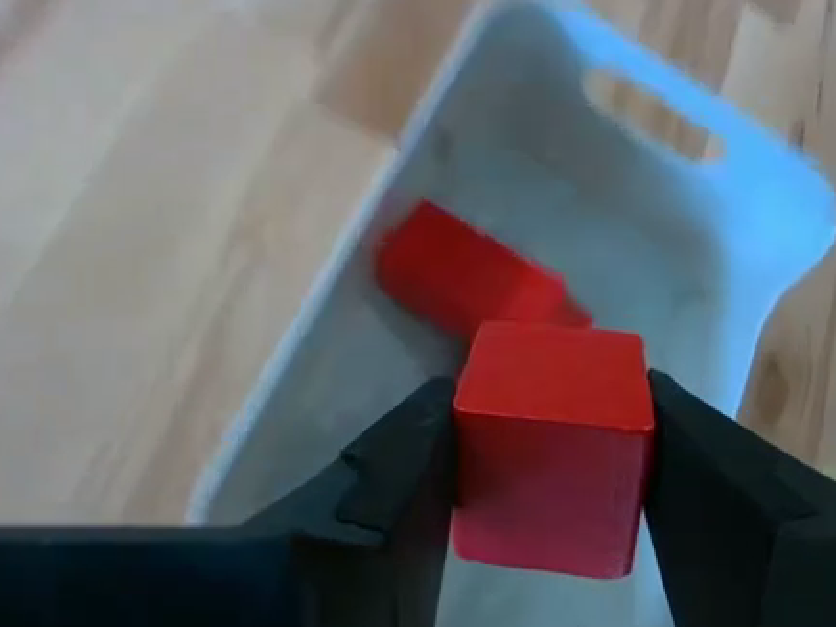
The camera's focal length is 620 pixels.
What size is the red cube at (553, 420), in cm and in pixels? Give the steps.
True size ≈ 3.9 cm
Opposite edges: (536, 569), (564, 329)
Size in the image = √((564 - 536)² + (569 - 329)²) = 242 px
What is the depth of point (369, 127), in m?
0.254
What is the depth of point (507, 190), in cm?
26.6
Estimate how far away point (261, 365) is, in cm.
22.2
